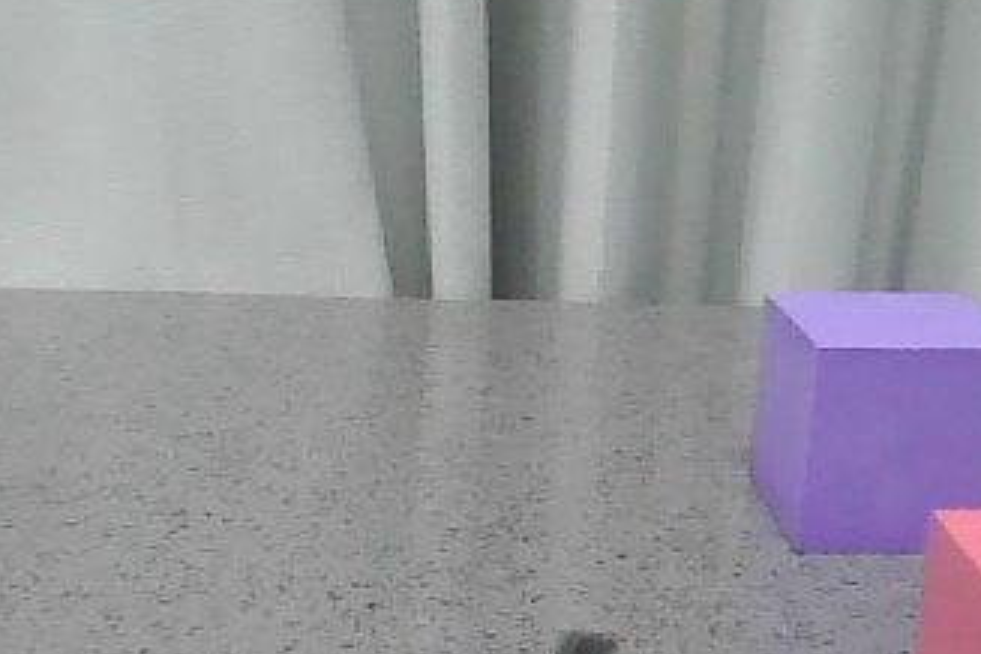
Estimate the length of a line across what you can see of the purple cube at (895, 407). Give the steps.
Physical size ≈ 7.6 cm
Edge pixels: (895, 295), (895, 550)
Size in pixels = 550 − 295 = 255 px
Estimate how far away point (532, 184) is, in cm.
67.3
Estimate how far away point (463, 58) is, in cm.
62.8
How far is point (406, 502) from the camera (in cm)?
43.3
